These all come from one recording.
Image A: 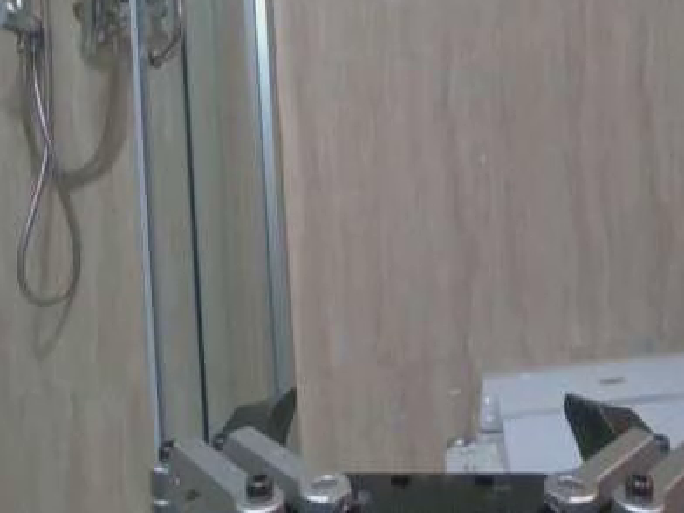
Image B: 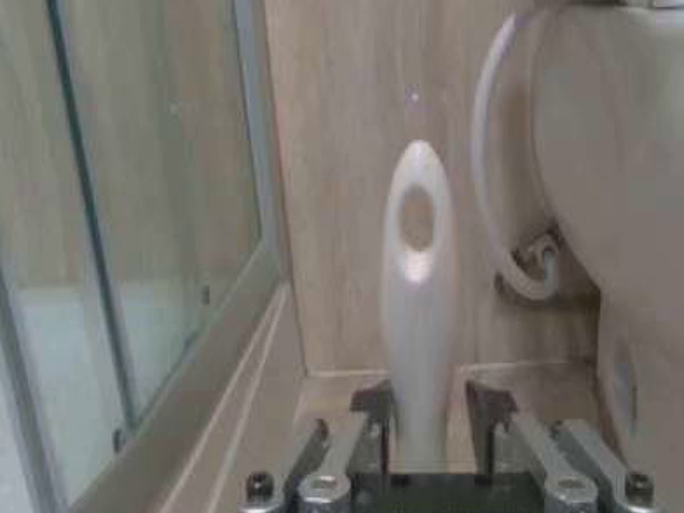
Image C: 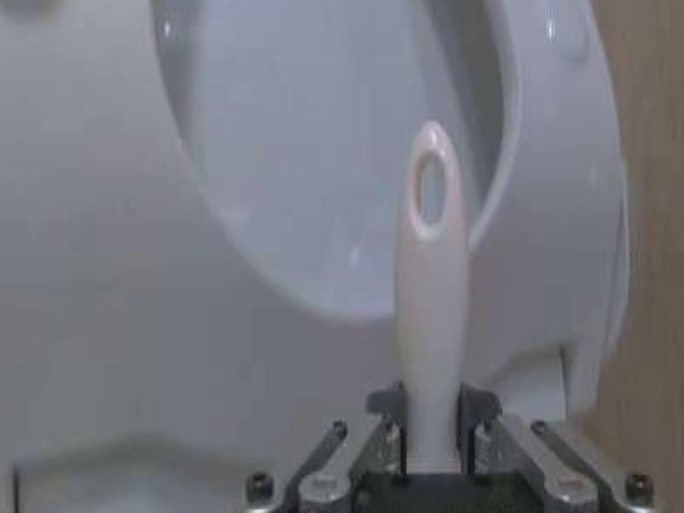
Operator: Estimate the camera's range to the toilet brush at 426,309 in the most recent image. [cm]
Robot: The depth is 16.9 cm.
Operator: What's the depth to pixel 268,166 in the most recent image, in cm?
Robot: The camera is 32.9 cm from pixel 268,166 in the most recent image.
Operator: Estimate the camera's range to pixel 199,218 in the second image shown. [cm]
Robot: Around 59.3 cm.
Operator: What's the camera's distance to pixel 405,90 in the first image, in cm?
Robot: The depth is 110.1 cm.
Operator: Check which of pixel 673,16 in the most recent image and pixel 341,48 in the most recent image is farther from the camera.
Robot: Probably pixel 673,16 in the most recent image.
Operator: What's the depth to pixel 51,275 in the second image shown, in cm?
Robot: It's roughly 39.0 cm from the lens.
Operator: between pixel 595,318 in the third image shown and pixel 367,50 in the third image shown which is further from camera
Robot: Pixel 367,50 in the third image shown is the more distant one.
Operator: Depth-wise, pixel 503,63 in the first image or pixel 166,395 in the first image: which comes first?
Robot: I'd say pixel 166,395 in the first image.
